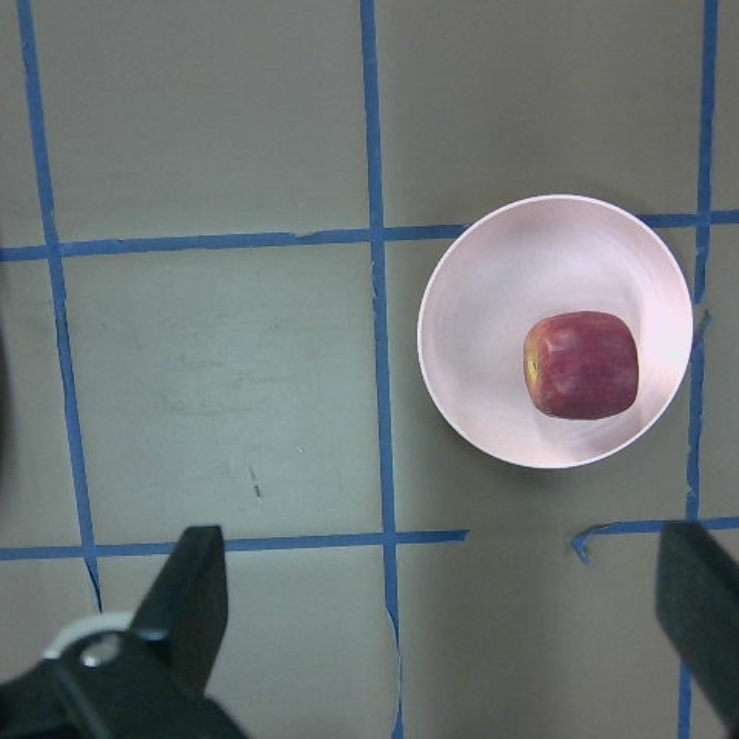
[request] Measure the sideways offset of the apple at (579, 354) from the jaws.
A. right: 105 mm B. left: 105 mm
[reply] A. right: 105 mm
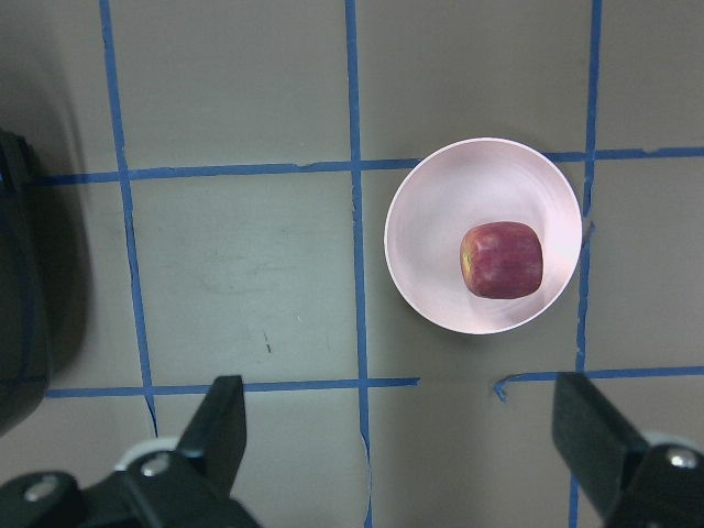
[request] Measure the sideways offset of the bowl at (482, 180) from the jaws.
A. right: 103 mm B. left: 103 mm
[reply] A. right: 103 mm
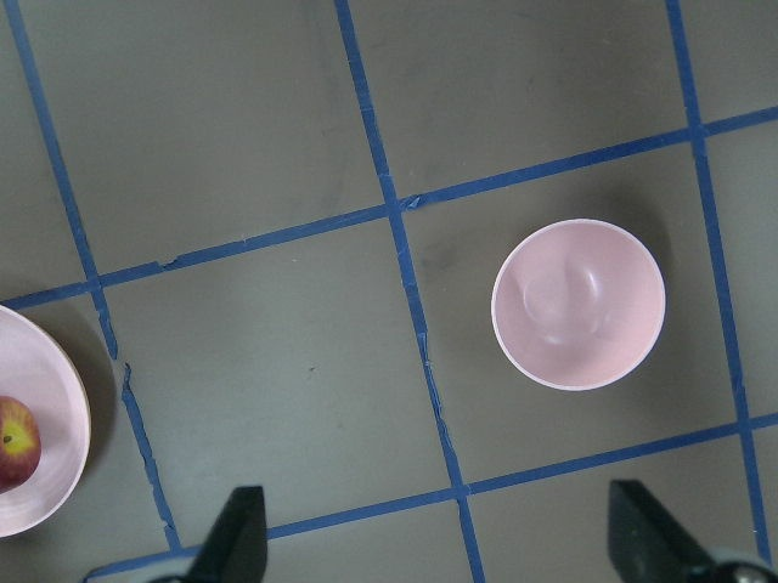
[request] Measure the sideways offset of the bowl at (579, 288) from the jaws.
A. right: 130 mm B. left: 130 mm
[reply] A. right: 130 mm
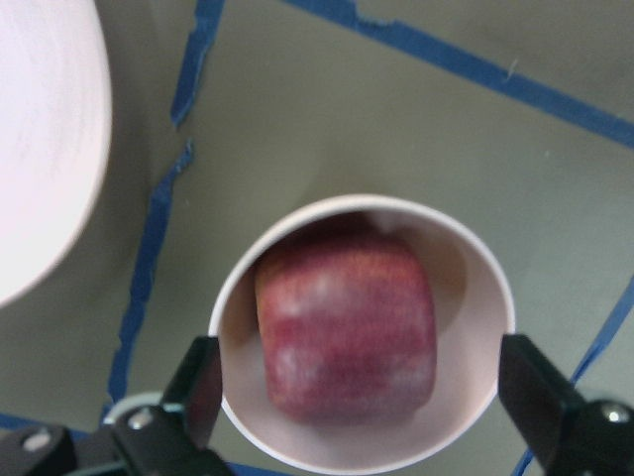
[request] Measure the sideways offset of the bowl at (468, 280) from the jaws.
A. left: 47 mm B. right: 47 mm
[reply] B. right: 47 mm
